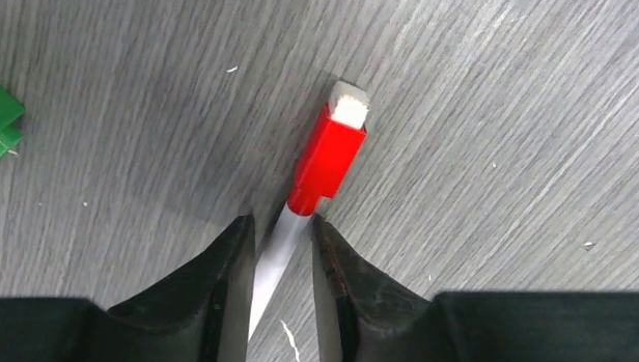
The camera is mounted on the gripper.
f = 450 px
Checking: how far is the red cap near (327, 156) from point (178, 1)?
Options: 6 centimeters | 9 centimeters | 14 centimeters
6 centimeters
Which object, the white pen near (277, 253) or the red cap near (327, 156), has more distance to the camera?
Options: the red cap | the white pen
the white pen
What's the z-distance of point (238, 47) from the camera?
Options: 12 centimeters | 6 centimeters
12 centimeters
